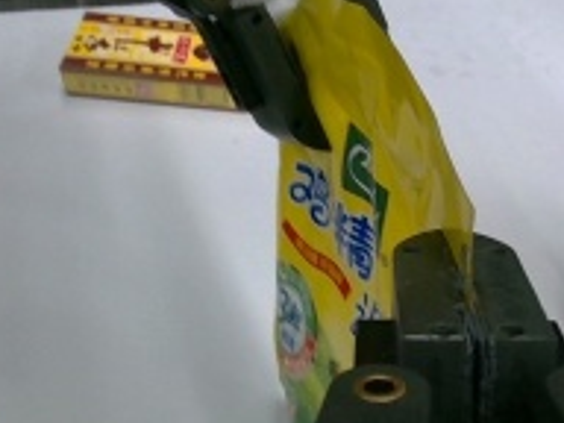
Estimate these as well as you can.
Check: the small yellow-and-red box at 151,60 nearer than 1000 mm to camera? Yep.
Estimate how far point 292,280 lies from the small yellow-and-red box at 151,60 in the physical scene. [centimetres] 26.9 cm.
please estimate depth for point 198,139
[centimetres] 41.8 cm.
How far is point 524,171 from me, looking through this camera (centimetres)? 39.9 cm.
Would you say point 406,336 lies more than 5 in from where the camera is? Nope.
